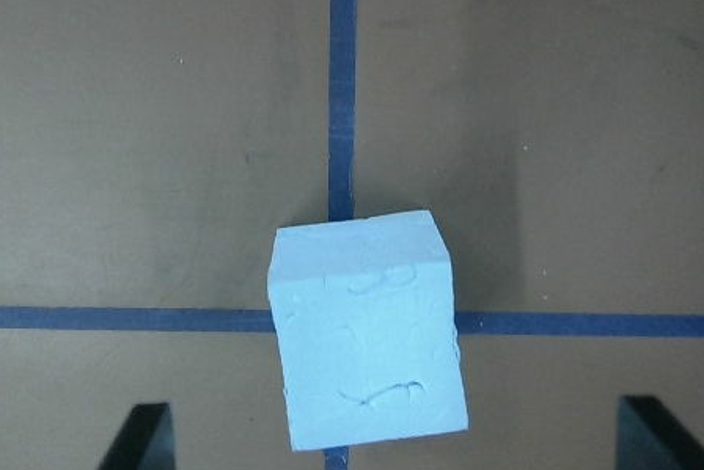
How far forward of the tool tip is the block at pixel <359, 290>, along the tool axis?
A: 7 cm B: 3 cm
A
